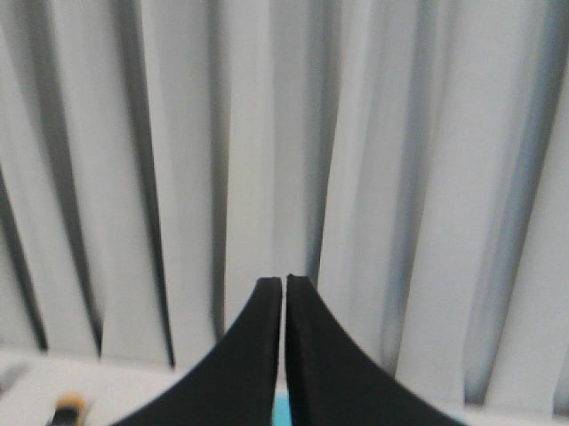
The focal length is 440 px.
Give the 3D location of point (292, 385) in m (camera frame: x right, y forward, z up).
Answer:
(0.002, 0.093, -0.039)

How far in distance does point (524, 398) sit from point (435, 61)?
1.515ft

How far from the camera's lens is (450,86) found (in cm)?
47.5

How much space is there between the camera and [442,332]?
573 millimetres

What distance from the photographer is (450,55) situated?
47.3 cm

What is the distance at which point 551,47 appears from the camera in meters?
0.46

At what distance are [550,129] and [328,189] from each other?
25.5cm

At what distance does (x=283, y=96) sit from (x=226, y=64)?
98mm

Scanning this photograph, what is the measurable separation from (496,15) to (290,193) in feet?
0.94

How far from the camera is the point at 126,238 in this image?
596 mm

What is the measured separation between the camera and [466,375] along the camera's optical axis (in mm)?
620

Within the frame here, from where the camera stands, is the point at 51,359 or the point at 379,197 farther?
the point at 51,359

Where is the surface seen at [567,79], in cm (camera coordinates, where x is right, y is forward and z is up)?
(29.2, 45.0, 12.6)

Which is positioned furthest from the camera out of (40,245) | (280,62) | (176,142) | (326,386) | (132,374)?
(132,374)

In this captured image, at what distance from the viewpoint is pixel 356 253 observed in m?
0.55

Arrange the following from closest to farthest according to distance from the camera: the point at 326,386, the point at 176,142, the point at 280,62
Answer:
the point at 326,386, the point at 280,62, the point at 176,142

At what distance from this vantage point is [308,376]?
2.76 inches

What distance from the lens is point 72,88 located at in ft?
1.70

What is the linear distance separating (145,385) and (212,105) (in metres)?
0.42

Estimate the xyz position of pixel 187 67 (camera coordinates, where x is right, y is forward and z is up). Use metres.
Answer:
(-0.110, 0.514, 0.159)

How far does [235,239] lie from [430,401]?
36.6 cm

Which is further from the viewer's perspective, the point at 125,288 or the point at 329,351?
the point at 125,288

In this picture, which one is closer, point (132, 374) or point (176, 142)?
point (176, 142)
